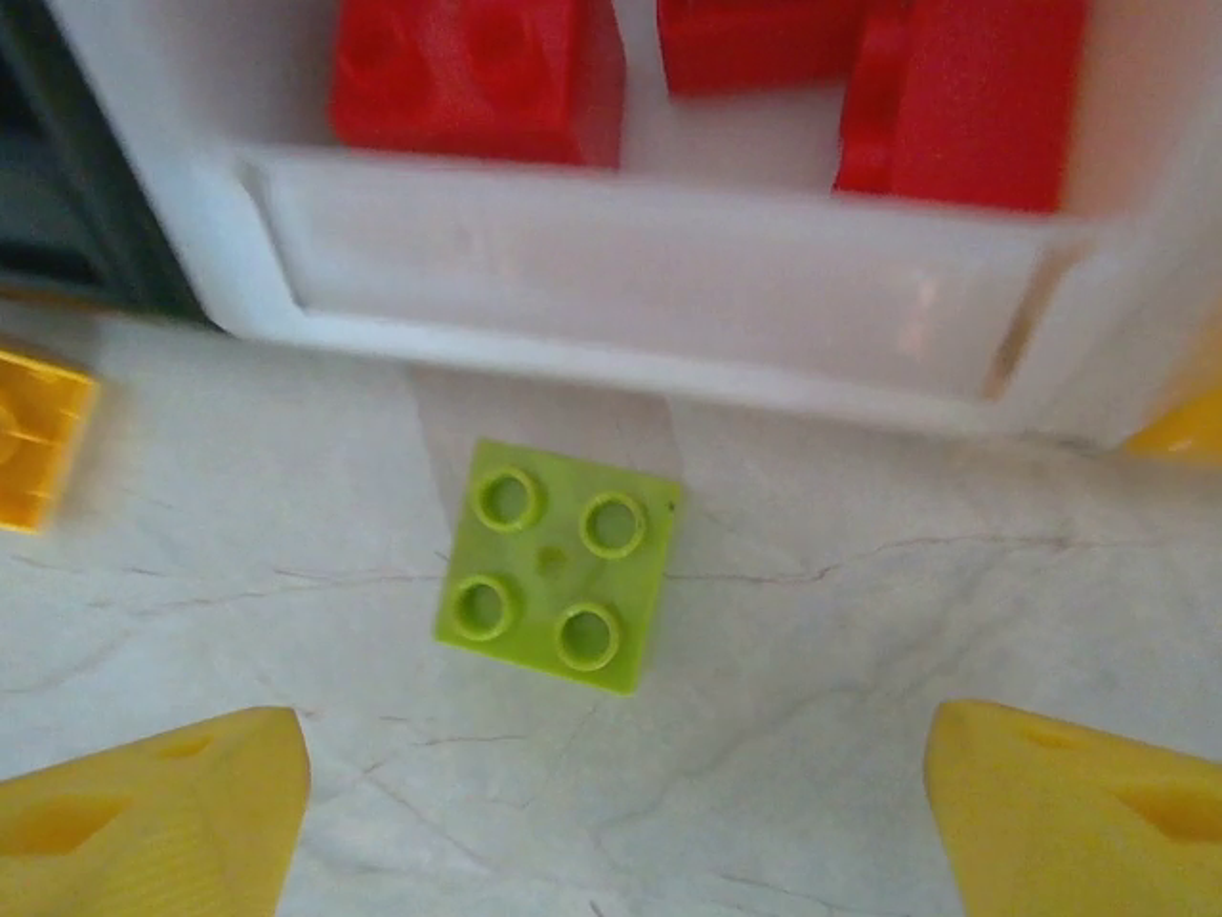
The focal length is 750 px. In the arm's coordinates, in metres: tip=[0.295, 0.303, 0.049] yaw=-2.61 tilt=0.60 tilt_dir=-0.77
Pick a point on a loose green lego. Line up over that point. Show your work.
Loose green lego: at (560, 566)
Going straight down, the gripper lands at: (648, 694)
Gap right in the image ≈ -0.010 m
Gap up in the image ≈ 0.022 m
Image right, in the arm's axes = (cos(yaw), sin(yaw)) = (cos(-2.61), sin(-2.61)) = (-0.862, -0.507)
Image up, in the arm's axes = (-sin(yaw), cos(yaw)) = (0.507, -0.862)
Move = gap right × image right + gap up × image up = -0.010 × (-0.862, -0.507) + 0.022 × (0.507, -0.862) = (0.020, -0.014) m
Target = tip + move = (0.295, 0.303) + (0.020, -0.014) = (0.315, 0.289) m
Distance to move = √(0.020² + (-0.014)²) = 0.024 m
Lined up to begin with (within 0.02 m)? 0.024 ≥ 0.02, so no
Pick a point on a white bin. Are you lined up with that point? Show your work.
White bin: at (650, 260)
Going straight down, the gripper lands at: (648, 694)
Gap right in the image ≈ 0.007 m
Gap up in the image ≈ 0.057 m
Image right, in the arm's axes = (cos(yaw), sin(yaw)) = (cos(-2.61), sin(-2.61)) = (-0.862, -0.507)
Image up, in the arm's axes = (-sin(yaw), cos(yaw)) = (0.507, -0.862)
Move = gap right × image right + gap up × image up = 0.007 × (-0.862, -0.507) + 0.057 × (0.507, -0.862) = (0.023, -0.053) m
Target = tip + move = (0.295, 0.303) + (0.023, -0.053) = (0.318, 0.250) m
Distance to move = √(0.023² + (-0.053)²) = 0.058 m
Lined up (within 0.02 m)? 0.058 ≥ 0.02, so no
